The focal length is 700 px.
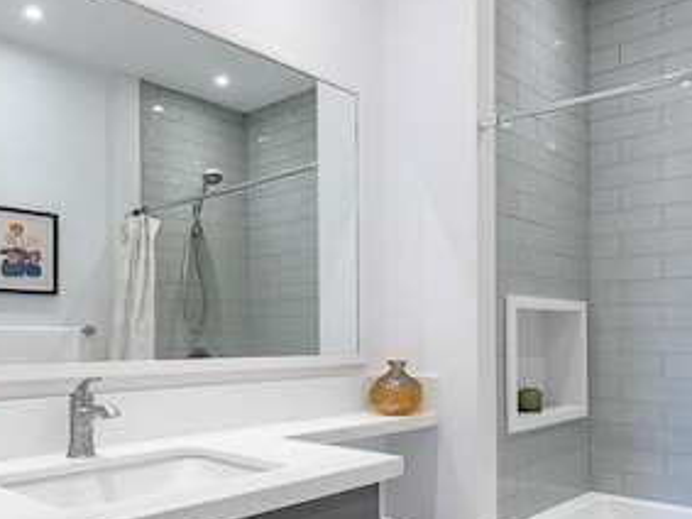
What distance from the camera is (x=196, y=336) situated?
1.91m

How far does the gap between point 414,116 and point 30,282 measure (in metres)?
1.48

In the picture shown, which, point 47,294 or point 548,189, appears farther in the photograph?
point 548,189

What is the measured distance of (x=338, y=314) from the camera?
2.37 metres

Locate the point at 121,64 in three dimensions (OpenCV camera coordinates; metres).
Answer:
(-0.57, -0.48, 1.82)

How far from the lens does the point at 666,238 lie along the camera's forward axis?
294 cm

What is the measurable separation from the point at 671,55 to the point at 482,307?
1.46 metres

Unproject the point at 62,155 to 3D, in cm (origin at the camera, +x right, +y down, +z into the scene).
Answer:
(-67, -24, 166)

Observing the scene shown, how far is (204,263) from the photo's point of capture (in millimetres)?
1973

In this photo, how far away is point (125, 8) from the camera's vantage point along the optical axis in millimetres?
1840

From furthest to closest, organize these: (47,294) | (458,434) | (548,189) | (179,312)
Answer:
(548,189) > (458,434) > (179,312) > (47,294)

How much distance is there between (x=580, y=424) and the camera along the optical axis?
2.94 metres

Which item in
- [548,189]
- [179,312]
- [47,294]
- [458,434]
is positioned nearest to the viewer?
[47,294]

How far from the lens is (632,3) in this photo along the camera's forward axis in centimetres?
316

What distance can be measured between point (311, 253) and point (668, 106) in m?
1.67

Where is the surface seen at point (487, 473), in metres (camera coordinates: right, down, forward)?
(0.47, 0.72, 2.30)

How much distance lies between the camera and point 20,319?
1.54m

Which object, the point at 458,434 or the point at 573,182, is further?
the point at 573,182

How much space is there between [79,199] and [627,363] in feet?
7.54

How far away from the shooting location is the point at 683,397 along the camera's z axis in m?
2.82

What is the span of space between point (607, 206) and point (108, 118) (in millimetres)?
2164

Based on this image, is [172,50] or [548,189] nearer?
[172,50]

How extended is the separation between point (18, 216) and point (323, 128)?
43.6 inches
